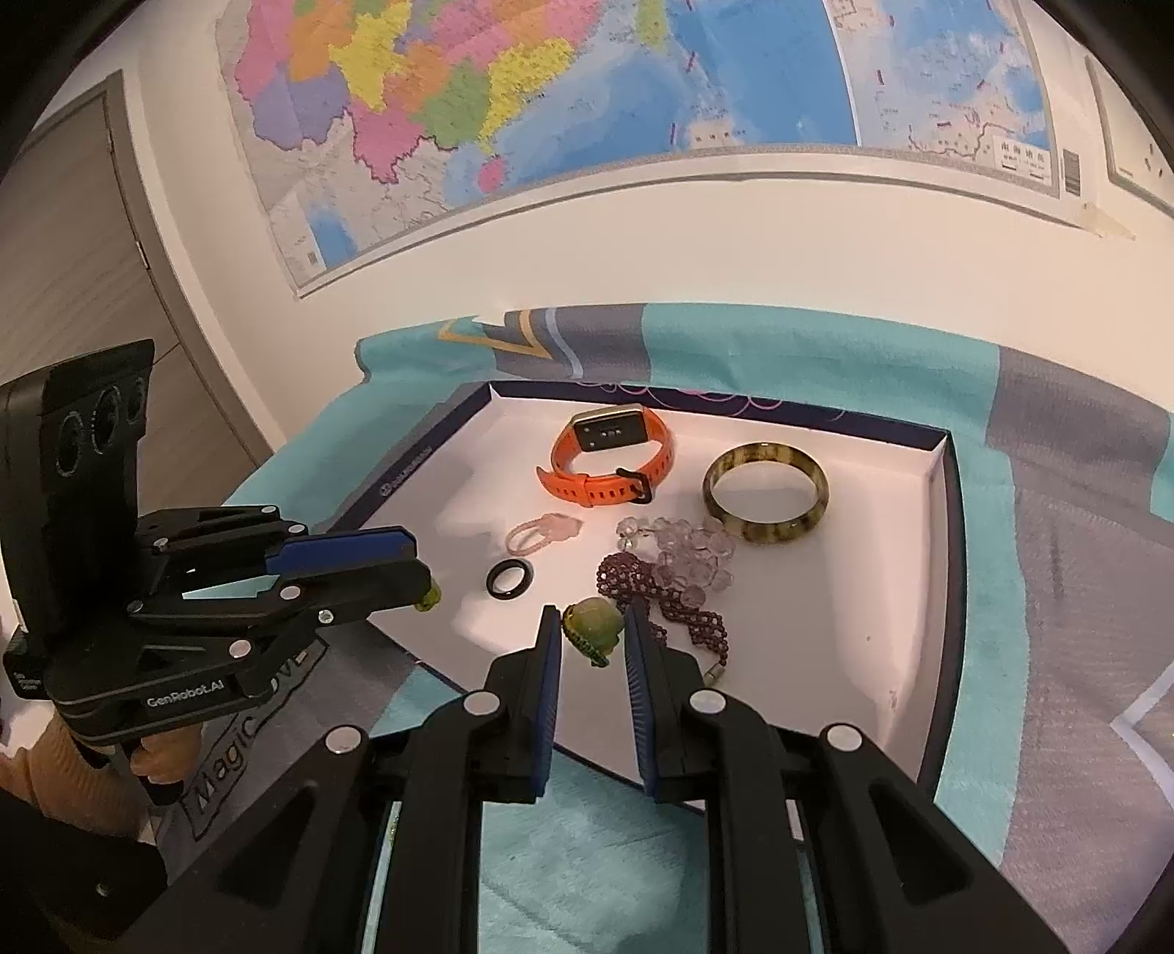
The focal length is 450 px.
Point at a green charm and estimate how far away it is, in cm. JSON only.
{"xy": [593, 624], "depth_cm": 12.6}
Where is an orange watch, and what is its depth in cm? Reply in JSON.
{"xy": [605, 428], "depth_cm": 25.6}
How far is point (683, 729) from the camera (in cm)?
7.6
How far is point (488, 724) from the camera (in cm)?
7.4
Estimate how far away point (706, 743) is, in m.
0.073
